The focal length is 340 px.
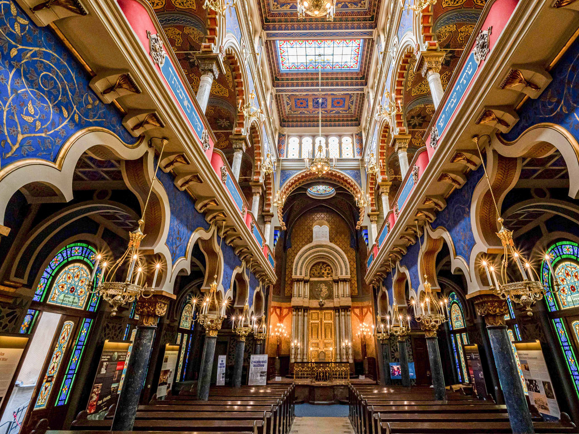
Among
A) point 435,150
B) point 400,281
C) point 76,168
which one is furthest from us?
point 400,281

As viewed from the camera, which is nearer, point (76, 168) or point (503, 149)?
point (503, 149)

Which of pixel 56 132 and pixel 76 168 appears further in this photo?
pixel 76 168

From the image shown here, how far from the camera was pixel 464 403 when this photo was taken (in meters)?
7.12

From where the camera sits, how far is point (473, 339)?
10.9 meters

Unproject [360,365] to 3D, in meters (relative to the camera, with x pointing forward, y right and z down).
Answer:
(17.23, 3.67, 7.24)

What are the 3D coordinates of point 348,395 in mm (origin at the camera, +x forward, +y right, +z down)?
(13508, 2381, 6771)

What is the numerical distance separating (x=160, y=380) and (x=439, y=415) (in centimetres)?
951

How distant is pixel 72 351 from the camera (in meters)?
9.15

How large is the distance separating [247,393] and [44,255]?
247 inches

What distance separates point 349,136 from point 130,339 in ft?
40.7

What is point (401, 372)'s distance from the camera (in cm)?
1342

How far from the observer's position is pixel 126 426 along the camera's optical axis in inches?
222

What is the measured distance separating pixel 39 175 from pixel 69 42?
4.73ft

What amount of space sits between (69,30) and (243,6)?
7585 millimetres

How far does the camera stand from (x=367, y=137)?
15040 millimetres

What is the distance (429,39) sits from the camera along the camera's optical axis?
7065 mm

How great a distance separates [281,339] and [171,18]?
15121 mm

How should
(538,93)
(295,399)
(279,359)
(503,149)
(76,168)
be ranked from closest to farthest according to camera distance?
(538,93) → (503,149) → (76,168) → (295,399) → (279,359)

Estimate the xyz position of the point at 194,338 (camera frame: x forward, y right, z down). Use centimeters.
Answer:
(1505, -376, 491)

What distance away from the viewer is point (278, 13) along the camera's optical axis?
12251mm

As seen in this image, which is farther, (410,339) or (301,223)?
(301,223)

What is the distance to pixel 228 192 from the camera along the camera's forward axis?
7974mm
